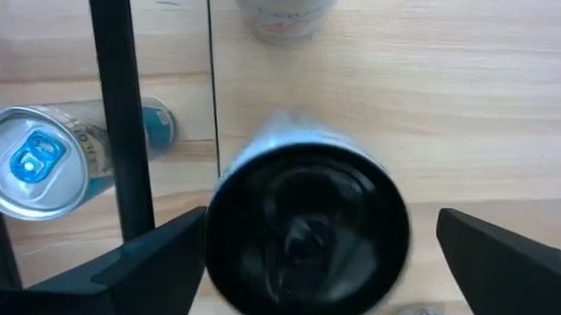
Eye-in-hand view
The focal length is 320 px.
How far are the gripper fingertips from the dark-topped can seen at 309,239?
1.7 centimeters
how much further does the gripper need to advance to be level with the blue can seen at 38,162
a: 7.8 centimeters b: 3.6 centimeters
b
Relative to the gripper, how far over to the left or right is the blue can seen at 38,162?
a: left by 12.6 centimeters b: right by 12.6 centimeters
a
